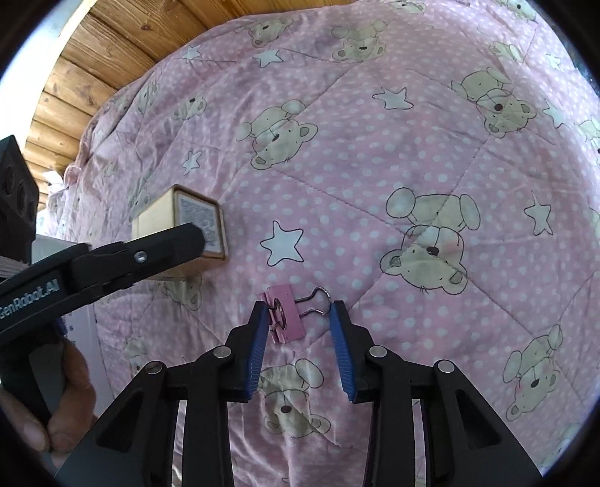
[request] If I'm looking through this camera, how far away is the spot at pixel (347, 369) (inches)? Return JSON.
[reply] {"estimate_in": 3.0}
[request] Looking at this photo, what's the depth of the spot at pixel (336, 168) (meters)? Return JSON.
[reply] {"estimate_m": 0.134}
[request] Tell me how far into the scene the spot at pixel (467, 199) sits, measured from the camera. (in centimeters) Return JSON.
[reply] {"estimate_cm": 10.3}
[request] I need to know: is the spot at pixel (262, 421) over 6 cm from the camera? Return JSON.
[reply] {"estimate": true}
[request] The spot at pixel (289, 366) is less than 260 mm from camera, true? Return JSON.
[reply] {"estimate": true}
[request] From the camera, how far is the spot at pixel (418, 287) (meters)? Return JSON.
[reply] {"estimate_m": 0.109}
